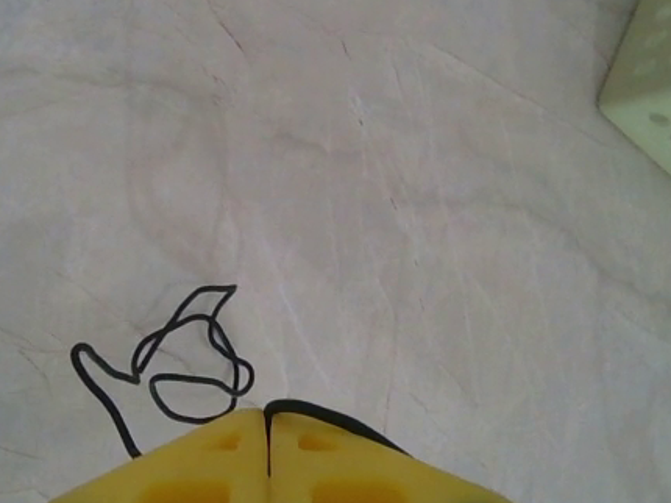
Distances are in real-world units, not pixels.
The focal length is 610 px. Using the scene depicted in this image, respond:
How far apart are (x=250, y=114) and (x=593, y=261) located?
0.17 m

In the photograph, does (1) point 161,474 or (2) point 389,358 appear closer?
(1) point 161,474

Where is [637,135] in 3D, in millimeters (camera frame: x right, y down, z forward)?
(131, -51, 281)

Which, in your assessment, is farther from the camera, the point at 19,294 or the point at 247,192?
the point at 247,192

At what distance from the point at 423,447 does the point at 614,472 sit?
0.330 feet

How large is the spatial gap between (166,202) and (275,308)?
0.168 ft

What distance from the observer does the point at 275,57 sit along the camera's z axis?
0.21m

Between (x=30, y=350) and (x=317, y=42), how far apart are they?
139 millimetres

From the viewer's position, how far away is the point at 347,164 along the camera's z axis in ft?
0.72

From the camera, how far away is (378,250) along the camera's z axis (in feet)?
0.74

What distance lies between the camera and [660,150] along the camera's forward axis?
28.3 cm

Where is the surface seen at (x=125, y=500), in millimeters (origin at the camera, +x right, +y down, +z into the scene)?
(-23, 27, 66)

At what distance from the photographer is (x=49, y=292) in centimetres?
17.3

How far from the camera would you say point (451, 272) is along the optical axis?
243 mm

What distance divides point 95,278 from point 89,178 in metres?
0.03

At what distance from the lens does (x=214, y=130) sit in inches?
7.76

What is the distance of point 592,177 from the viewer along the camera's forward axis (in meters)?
0.28

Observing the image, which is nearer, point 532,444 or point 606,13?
point 532,444

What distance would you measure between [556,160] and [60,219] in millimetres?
201

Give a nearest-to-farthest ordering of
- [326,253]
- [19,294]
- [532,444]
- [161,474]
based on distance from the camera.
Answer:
[161,474], [19,294], [326,253], [532,444]

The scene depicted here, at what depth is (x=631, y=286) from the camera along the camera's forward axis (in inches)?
11.39

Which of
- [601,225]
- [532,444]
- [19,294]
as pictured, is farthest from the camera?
[601,225]

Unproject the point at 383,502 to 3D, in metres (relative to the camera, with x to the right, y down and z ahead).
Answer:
(0.005, 0.029, 0.074)
